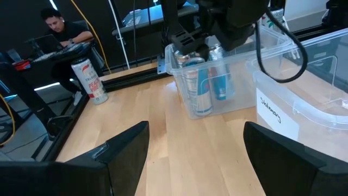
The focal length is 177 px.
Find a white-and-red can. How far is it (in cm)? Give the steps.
Position in the image: (89, 80)
Opposite edges: (78, 60), (101, 103)
Size in the image = √((101 − 78)² + (103 − 60)²) = 49 px
Actual size ≈ 15.9 cm
Depth = focal length × actual size / size in the image = 177 × 15.9 / 49 = 57.4 cm
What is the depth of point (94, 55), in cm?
227.9
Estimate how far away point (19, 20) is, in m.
2.364
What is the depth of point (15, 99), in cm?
271.8
